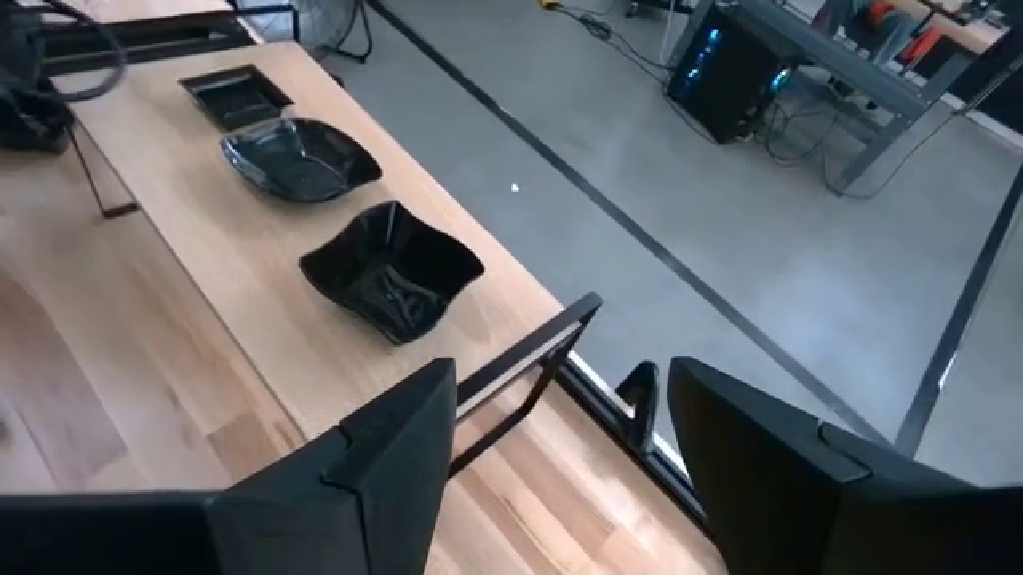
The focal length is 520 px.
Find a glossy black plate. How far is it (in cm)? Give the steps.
Pixel: (392, 270)
Edge pixels: (346, 227), (442, 314)
Size in pixels = sqrt((442 - 346)^2 + (314 - 227)^2) = 130 px
True size ≈ 8.6 cm
Distance = focal length * true size / size in pixels = 520 * 8.6 / 130 = 34.4 cm
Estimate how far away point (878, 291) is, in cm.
225.1
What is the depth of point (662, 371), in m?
1.665
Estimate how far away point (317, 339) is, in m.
0.320
